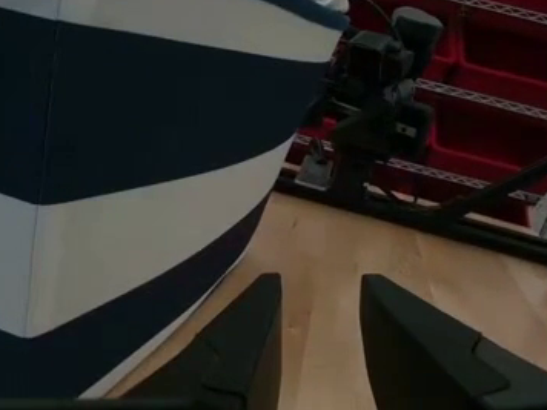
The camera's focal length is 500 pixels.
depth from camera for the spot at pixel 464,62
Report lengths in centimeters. 201 centimeters, roughly.
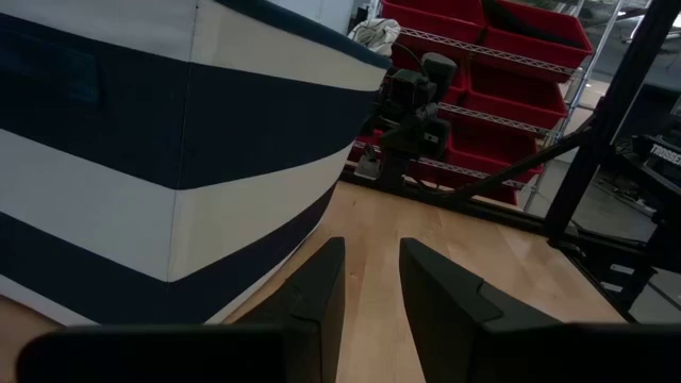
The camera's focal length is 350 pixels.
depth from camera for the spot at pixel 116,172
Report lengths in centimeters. 20 centimeters, roughly.
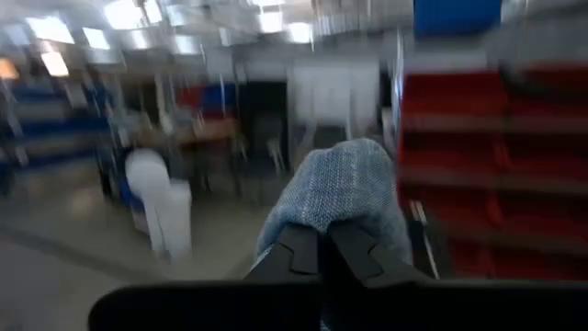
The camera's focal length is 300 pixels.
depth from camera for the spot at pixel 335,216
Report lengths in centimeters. 9 centimeters, roughly.
